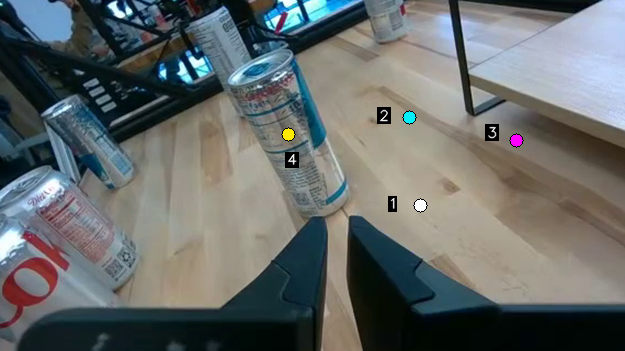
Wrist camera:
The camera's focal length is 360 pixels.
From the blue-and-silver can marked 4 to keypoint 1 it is 11.0 centimetres.
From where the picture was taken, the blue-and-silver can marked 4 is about 26.3 centimetres away.
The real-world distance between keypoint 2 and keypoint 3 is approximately 10.0 centimetres.
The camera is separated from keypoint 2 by 35.3 centimetres.
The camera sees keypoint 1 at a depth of 26.2 centimetres.
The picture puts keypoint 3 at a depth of 28.3 centimetres.
